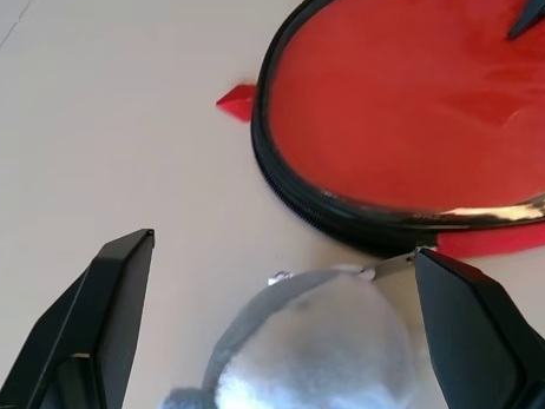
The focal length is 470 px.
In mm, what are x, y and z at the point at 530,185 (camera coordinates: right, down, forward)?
(115, -8, 215)

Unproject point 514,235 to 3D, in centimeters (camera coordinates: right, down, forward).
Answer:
(10.7, 1.4, 21.1)

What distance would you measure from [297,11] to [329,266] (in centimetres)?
15.5

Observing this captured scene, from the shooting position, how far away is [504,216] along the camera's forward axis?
213 mm

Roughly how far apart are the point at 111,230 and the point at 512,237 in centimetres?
20.8

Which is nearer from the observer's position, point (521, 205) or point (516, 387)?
point (516, 387)

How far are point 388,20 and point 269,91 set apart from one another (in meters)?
0.077

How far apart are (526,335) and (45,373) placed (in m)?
0.085

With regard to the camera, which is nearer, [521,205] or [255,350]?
[255,350]

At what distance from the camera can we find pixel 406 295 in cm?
21.9

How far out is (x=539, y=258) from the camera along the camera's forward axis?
21.0cm

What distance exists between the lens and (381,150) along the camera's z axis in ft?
0.781

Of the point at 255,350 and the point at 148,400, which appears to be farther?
the point at 148,400

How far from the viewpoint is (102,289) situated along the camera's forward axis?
9.3cm

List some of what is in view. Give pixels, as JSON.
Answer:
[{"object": "small whitish round pouch", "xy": [316, 358]}]

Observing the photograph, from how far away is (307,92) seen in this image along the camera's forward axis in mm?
261

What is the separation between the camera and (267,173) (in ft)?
0.809

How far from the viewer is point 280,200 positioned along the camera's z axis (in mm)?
252
